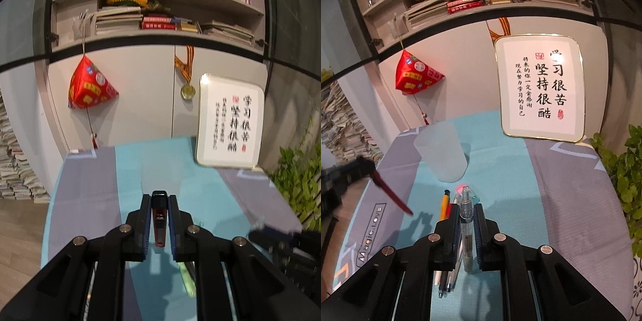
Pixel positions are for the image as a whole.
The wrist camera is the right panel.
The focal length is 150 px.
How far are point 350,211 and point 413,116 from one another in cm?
118.9

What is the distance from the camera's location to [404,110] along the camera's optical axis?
675 mm

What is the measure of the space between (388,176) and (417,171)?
0.095 metres

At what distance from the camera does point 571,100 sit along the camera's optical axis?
0.260 metres

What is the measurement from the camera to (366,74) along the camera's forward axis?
452 millimetres

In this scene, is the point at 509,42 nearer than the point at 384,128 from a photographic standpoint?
Yes

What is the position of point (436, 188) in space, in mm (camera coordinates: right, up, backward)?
(-88, -55, -287)

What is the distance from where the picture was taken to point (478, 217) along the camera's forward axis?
0.329ft

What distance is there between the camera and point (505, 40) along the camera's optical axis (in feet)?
0.858

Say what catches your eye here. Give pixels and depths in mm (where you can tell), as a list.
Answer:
- frosted translucent cup [442,156]: 242 mm
- red pen [390,194]
- red pyramid ornament [417,74]: 454 mm
- clear pen [466,217]
- framed calligraphy plaque [541,89]: 279 mm
- leafy plant [639,173]

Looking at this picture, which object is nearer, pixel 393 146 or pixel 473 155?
pixel 473 155

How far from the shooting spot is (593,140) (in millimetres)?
483

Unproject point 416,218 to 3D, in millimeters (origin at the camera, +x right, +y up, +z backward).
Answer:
(-118, -105, -244)

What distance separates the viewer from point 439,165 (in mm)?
256

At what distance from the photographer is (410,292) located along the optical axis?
0.036m

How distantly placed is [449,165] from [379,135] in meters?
0.707

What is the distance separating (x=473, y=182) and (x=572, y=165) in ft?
0.636

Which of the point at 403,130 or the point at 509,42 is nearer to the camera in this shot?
the point at 509,42
